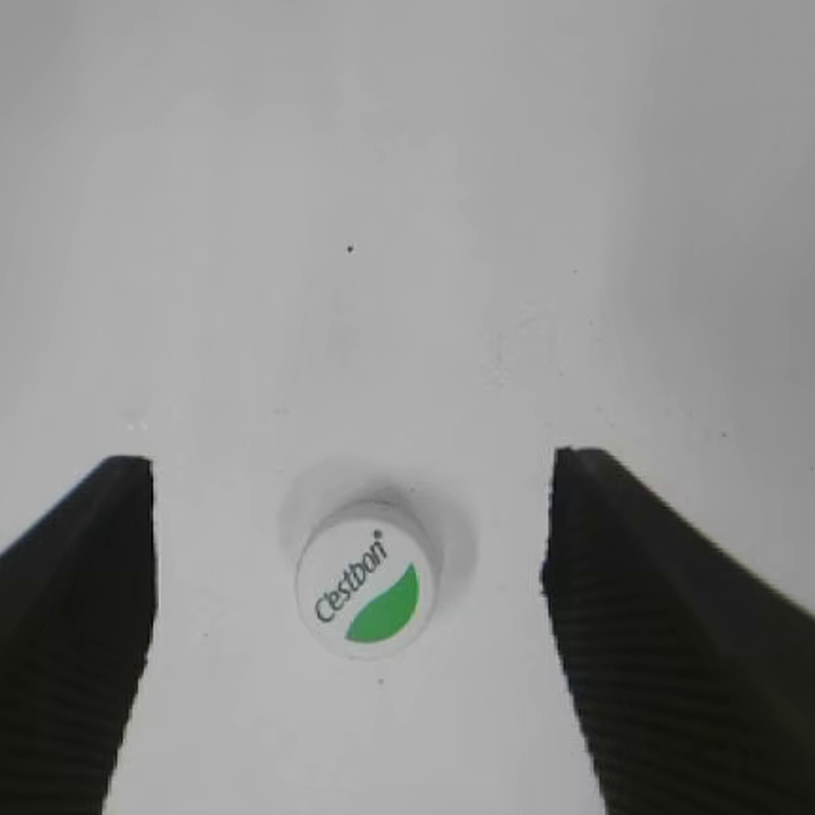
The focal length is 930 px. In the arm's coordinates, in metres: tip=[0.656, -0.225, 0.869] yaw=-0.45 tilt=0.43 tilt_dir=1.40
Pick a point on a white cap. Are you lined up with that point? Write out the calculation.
White cap: at (365, 573)
Where the gripper would land: (396, 436)
Error right in the image ≈ -0.007 m
Error up in the image ≈ -0.028 m
Image right, in the arm's axes = (cos(yaw), sin(yaw)) = (cos(-0.45), sin(-0.45)) = (0.900, -0.435)
Image up, in the arm's axes = (-sin(yaw), cos(yaw)) = (0.435, 0.900)
Move = error right · image right + error up · image up = -0.007 · (0.900, -0.435) + (-0.028) · (0.435, 0.900) = (-0.018, -0.022) m
Target = tip + move = (0.656, -0.225) + (-0.018, -0.022) = (0.638, -0.247) m
Length of the move = √((-0.018)² + (-0.022)²) = 0.028 m
Lined up (within 0.02 m)? 0.028 ≥ 0.02, so no
